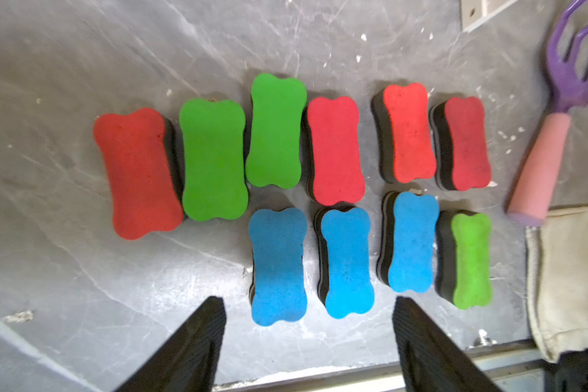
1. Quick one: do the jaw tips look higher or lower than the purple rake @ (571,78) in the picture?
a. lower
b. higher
a
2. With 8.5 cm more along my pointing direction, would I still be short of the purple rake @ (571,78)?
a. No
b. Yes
b
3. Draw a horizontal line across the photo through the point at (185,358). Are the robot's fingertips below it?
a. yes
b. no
b
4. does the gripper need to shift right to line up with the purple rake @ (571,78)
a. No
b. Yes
b
